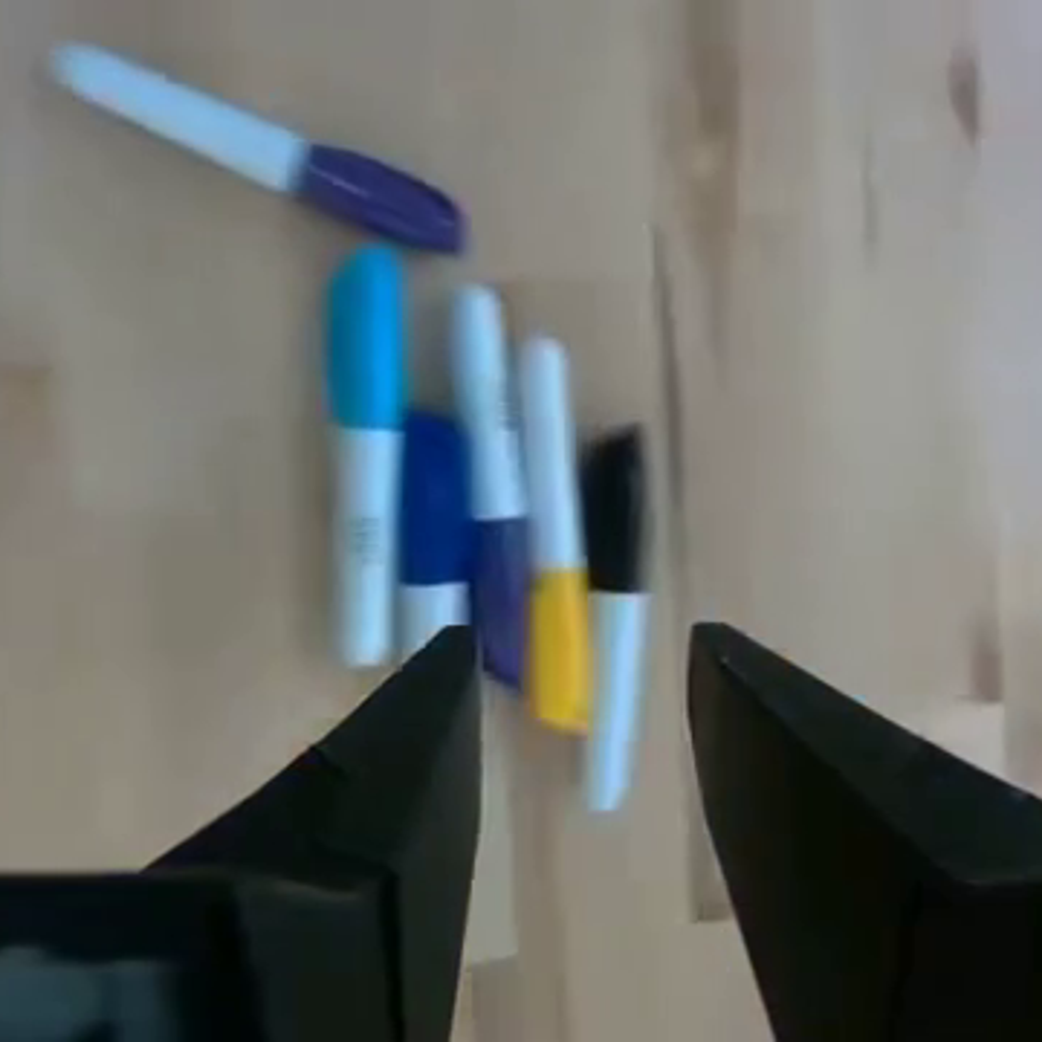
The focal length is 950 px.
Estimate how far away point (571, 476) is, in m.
0.208
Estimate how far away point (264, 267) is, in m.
0.201
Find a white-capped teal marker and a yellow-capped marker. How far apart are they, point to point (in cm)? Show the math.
White-capped teal marker: at (366, 285), depth ~ 19.5 cm
Yellow-capped marker: at (560, 675), depth ~ 20.7 cm
Gap across the image ~ 9.2 cm
Depth gap = 20.7 - 19.5 = 1.2 cm
Straight-line distance = sqrt(gap across the image**2 + depth gap**2) = sqrt(9.2**2 + 1.2**2) = 9.3 cm
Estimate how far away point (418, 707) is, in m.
0.082
